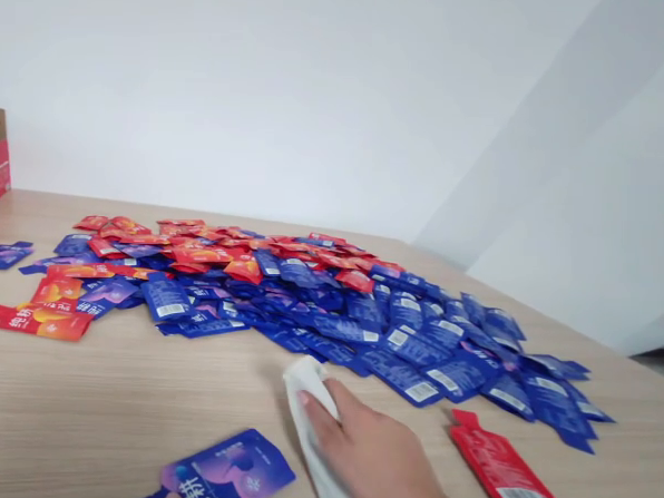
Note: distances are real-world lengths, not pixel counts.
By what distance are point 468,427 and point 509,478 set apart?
66 mm

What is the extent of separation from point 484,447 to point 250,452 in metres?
0.28

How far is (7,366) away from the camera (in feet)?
0.88

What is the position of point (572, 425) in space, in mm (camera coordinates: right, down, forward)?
(286, 306, 583)

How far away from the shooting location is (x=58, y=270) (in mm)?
458

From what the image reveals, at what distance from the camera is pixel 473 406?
543 mm

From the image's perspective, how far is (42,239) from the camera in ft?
1.83

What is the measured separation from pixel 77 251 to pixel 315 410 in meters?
0.53

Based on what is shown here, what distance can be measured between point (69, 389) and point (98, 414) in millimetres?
48

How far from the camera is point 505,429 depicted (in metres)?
0.52

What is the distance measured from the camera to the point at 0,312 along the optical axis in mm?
332

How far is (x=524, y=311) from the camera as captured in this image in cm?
98.3

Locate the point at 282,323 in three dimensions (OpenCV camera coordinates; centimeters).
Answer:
(-7.2, 15.3, 54.4)

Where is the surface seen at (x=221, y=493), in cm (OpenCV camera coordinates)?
(-8.3, 27.0, 26.1)

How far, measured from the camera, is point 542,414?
58.2 centimetres

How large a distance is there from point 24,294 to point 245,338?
34.0 cm

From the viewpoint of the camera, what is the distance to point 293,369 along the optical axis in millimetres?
373
